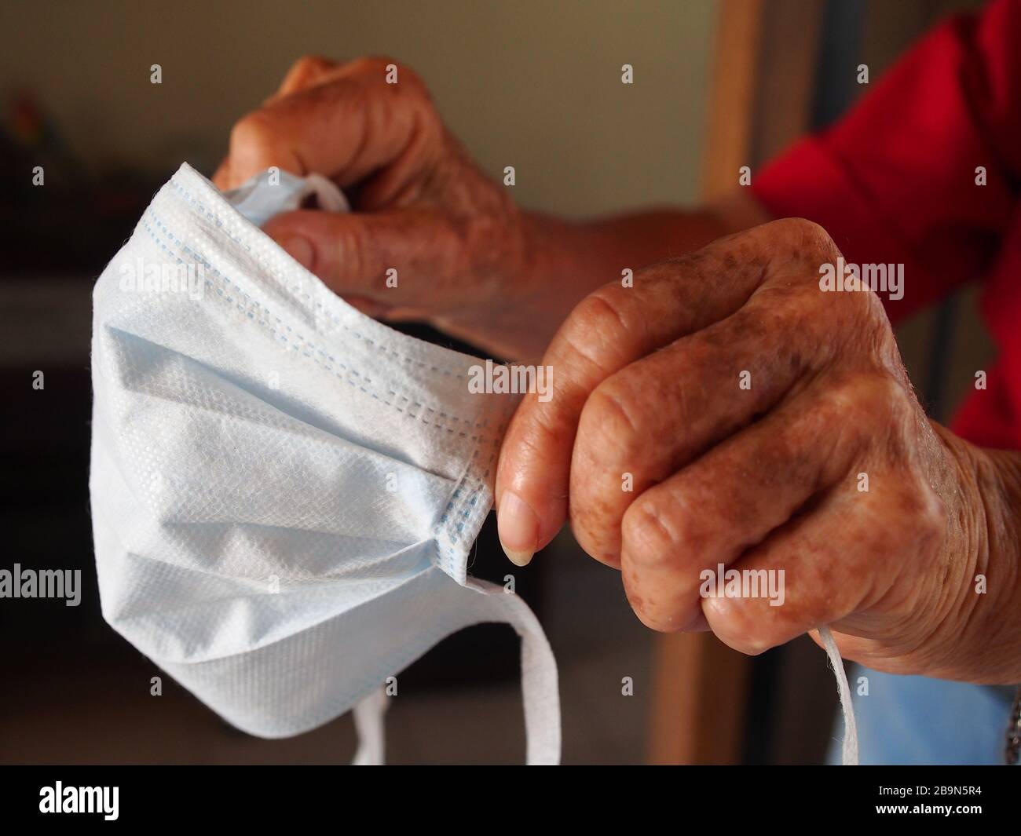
### Estimate how far from the lens the white surgical mask at (286, 479) is.
27.8 cm

